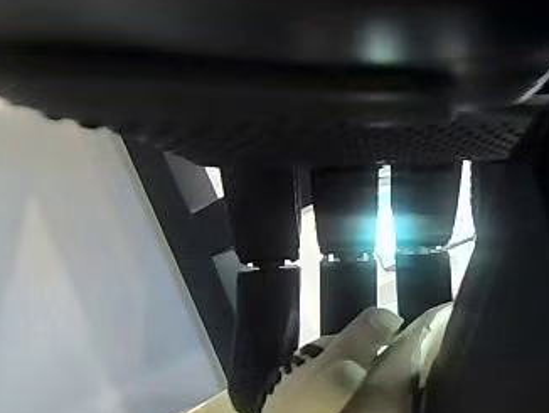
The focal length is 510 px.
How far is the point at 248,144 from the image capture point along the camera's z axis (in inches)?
3.03

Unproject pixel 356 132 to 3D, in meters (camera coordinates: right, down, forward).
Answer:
(0.012, -0.011, 0.074)

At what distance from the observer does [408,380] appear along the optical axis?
0.284 ft

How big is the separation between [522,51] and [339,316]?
0.314ft

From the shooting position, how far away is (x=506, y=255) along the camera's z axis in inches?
2.38

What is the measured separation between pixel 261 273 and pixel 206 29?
90mm

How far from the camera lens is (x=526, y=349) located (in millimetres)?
58

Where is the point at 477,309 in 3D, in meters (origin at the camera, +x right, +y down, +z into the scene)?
(0.027, 0.014, 0.065)

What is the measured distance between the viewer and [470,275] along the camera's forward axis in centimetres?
6.8

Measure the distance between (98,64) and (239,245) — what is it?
0.079 meters

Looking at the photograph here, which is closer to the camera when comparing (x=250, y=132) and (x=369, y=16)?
(x=369, y=16)

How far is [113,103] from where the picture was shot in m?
0.066

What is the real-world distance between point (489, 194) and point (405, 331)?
0.153 ft

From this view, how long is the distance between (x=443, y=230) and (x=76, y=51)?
9.5cm

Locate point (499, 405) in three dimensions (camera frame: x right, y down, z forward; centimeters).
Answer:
(2.9, 2.6, 6.2)

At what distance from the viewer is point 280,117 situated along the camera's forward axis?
6.4cm

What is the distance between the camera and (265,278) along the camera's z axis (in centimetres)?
13.8

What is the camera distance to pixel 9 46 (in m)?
0.064
